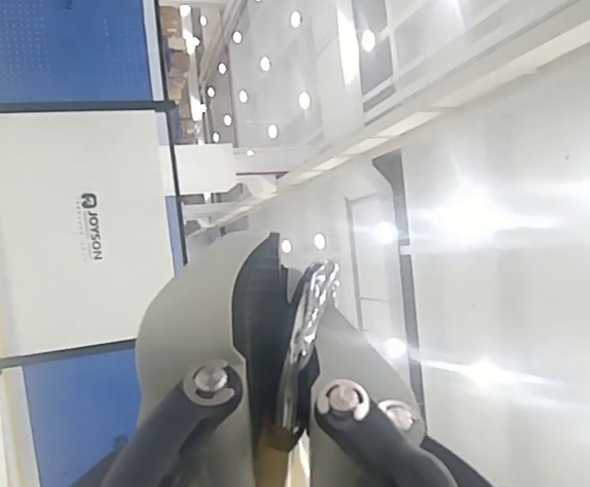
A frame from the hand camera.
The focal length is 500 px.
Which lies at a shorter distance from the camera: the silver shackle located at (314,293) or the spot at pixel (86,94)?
the silver shackle located at (314,293)

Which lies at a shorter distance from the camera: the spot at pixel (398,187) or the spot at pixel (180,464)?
the spot at pixel (180,464)

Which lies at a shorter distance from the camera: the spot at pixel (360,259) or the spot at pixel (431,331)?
the spot at pixel (431,331)

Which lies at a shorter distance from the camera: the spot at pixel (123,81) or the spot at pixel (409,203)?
the spot at pixel (123,81)

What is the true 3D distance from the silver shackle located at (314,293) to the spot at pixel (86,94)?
approximately 3.26 meters

